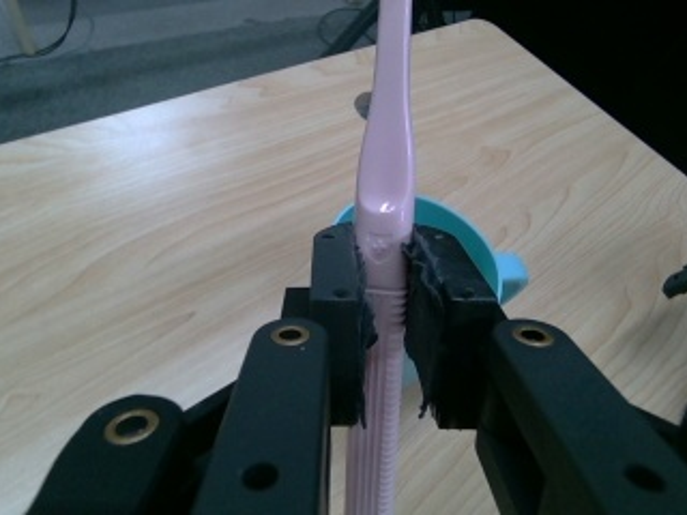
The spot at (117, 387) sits 25.3 cm from the camera.
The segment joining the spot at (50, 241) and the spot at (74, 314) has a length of 5.7 cm.
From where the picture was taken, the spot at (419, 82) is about 49.0 cm away.
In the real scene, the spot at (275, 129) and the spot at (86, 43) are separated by 126.0 cm, point to point.
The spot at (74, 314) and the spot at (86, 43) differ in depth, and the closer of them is the spot at (74, 314).
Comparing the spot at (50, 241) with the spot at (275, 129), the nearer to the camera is the spot at (50, 241).
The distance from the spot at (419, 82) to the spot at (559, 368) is 47.1 cm.
